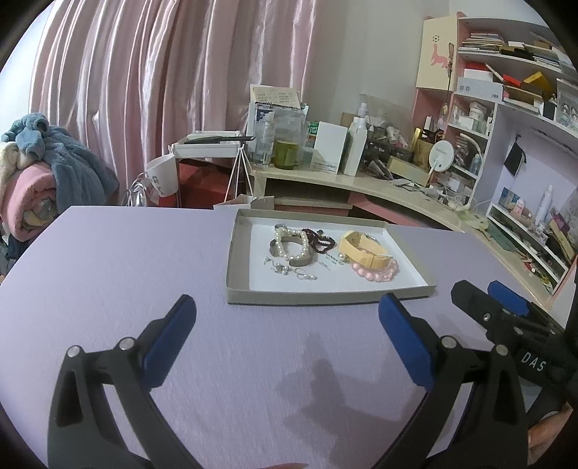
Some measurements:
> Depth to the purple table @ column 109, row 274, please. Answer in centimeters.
23.1
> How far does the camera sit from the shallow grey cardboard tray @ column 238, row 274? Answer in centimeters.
28.3
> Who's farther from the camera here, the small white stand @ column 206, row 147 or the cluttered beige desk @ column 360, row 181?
cluttered beige desk
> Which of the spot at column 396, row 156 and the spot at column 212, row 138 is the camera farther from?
spot at column 396, row 156
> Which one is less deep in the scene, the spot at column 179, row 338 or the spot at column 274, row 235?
spot at column 179, row 338
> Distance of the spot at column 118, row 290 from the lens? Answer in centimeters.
21.4
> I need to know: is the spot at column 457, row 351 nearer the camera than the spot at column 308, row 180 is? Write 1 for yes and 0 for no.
1
